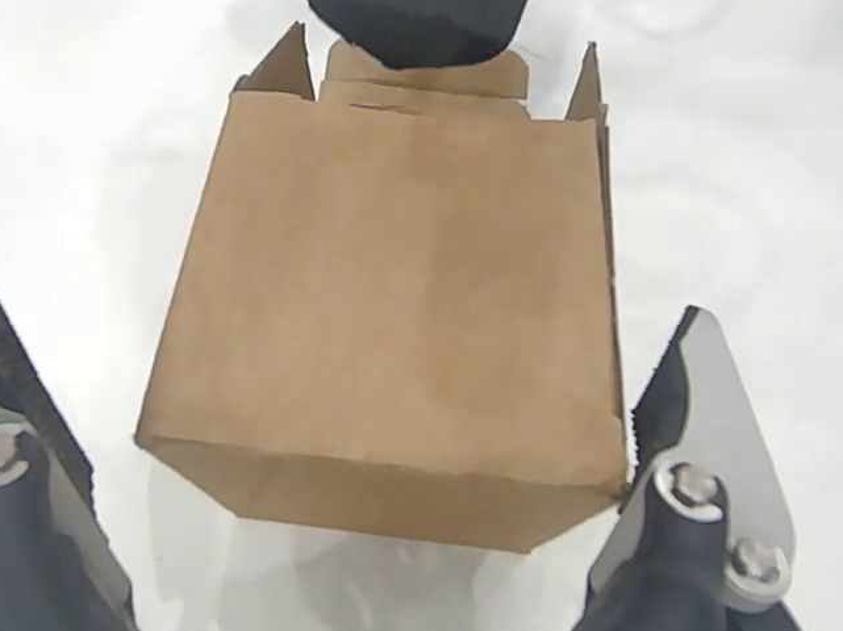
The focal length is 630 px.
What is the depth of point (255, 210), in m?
0.12
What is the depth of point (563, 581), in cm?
16.2
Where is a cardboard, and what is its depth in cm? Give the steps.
Position in the image: (391, 331)
Endpoints: (180, 270), (613, 305)
Size in the image = sqrt((613 - 180)**2 + (305 - 270)**2) = 434 px
Physical size ~ 7.8 cm
Distance from the camera = focal length * physical size / size in the image = 630 * 7.8 / 434 = 11.3 cm
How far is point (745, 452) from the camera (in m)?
0.09
